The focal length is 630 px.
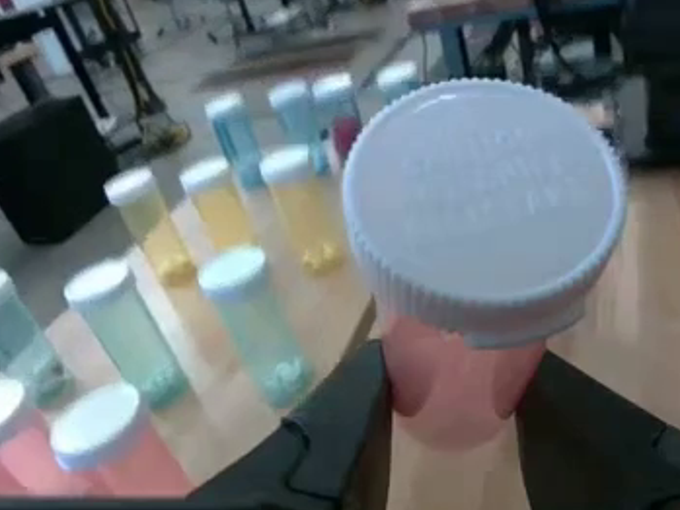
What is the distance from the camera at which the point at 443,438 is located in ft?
0.336

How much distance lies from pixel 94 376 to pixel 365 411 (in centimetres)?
26.8

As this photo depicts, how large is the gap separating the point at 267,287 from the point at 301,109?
0.222 metres

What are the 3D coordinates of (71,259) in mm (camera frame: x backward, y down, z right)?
(-3019, 24, -1219)

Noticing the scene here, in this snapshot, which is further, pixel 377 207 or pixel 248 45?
pixel 248 45

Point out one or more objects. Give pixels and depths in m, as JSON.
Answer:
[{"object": "white cap", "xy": [484, 209], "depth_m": 0.056}, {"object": "pink medicine bottle", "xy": [464, 368], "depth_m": 0.076}]

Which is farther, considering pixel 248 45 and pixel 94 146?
pixel 248 45

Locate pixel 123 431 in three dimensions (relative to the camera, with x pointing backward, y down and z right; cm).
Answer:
(-17.7, 4.8, -5.8)

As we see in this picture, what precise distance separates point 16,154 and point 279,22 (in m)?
3.308

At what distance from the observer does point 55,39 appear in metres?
4.209

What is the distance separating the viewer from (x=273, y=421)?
0.249 metres

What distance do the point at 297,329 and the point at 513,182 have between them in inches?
9.72

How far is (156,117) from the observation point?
165.02 inches

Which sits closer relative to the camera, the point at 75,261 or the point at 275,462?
the point at 275,462

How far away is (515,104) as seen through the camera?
0.203 feet

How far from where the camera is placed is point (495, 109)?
2.43 inches

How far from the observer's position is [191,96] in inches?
184.65

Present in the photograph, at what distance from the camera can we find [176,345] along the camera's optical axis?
31.7cm
